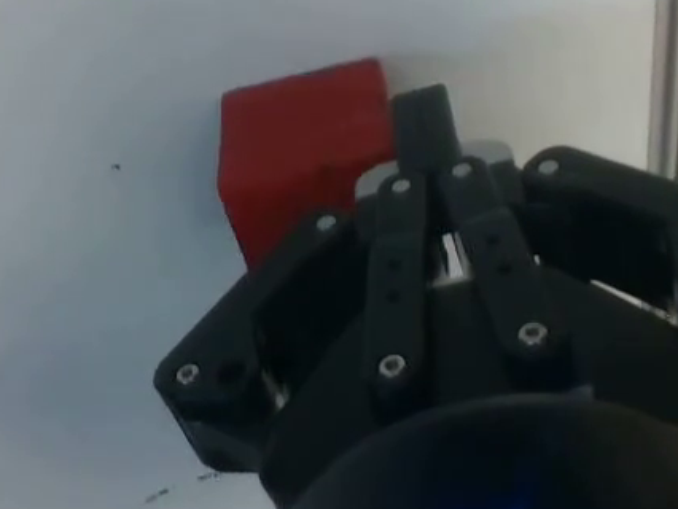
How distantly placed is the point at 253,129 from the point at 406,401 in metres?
0.147

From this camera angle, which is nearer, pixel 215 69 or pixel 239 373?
pixel 239 373

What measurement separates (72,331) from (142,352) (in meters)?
0.027

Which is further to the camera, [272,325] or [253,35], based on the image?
[253,35]

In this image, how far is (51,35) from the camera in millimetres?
277

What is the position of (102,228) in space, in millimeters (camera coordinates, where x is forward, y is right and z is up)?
(322, -79, 9)

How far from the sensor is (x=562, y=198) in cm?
18.4

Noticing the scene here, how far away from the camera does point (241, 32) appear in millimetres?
278

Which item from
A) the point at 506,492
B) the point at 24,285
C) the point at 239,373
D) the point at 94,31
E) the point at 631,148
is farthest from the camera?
the point at 24,285

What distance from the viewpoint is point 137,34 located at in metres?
0.277

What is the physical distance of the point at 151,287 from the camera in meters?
0.340

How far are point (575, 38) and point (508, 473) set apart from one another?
7.82 inches

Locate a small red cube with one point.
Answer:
(296, 158)

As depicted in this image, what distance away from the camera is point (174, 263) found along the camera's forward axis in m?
0.334

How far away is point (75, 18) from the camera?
0.898 feet

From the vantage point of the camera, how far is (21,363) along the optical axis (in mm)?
363

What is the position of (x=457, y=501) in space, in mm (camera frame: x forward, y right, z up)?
(112, 14, -29)

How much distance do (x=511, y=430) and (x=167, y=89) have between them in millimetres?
199
